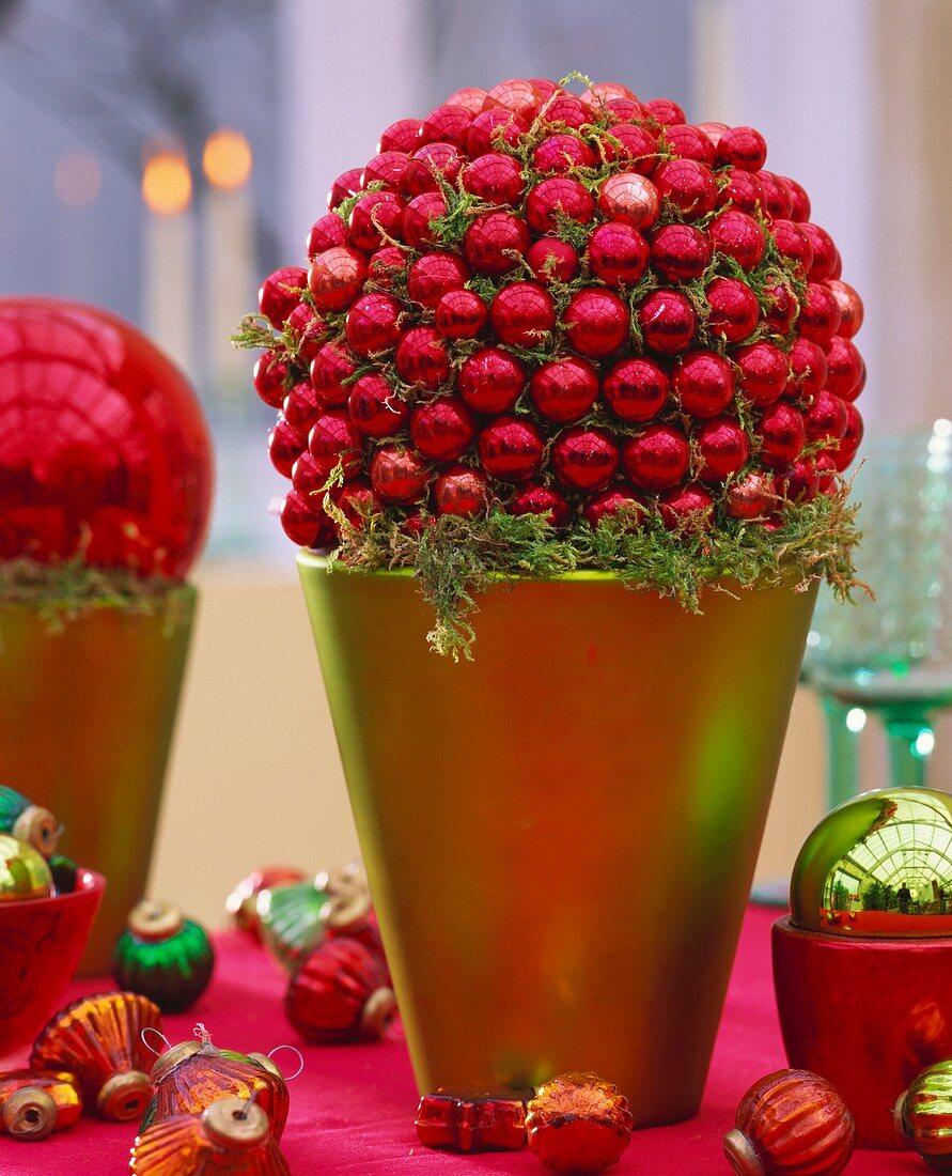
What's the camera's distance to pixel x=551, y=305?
Close to 645 mm.
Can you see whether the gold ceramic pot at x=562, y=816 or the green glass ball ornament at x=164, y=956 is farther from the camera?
It's the green glass ball ornament.
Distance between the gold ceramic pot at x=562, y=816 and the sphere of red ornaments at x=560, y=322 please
I get 131 mm.
